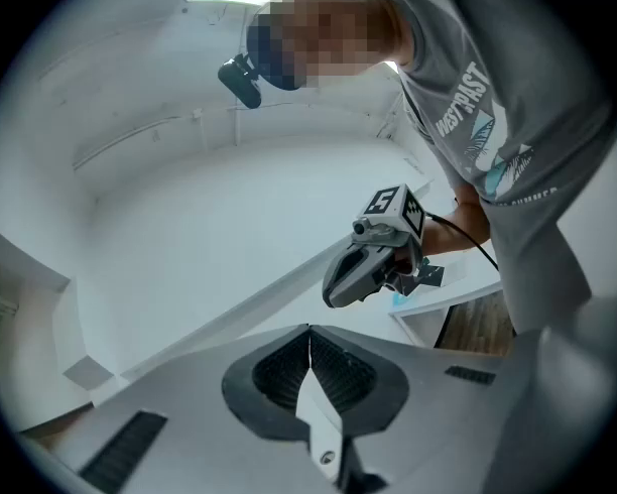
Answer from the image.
Input: What's the z-distance of pixel x=323, y=148 from the camera?
a. 1767 millimetres
b. 2621 millimetres
Output: a.
Input: Measure how far pixel x=315, y=254 and pixel x=432, y=337 are from each other.
a. 1339 millimetres
b. 788 millimetres
Output: a.
Input: Calculate the distance from pixel x=328, y=239 to pixel x=402, y=144.
a. 3396 millimetres
b. 2361 millimetres
Output: a.
Input: How far back from the lens is pixel x=328, y=239?
a. 2237 millimetres
b. 1126 millimetres
Output: b.
Input: Tell me how far into the scene pixel x=434, y=322 sits, measured from the camera.
a. 1116 millimetres
b. 1794 millimetres
Output: a.
Input: Find the distance between pixel x=315, y=254 and the camera.
a. 1814 millimetres
b. 1045 millimetres
c. 3149 millimetres
d. 602 millimetres
Output: b.
Input: how far is pixel x=277, y=203 from pixel x=323, y=148 in real life
a. 1205 millimetres
b. 730 millimetres
c. 442 millimetres
Output: a.
Input: Please tell me the depth of pixel x=277, y=203 as seen from the camera.
a. 682 millimetres
b. 1138 millimetres
c. 1900 millimetres
d. 3173 millimetres
Output: b.
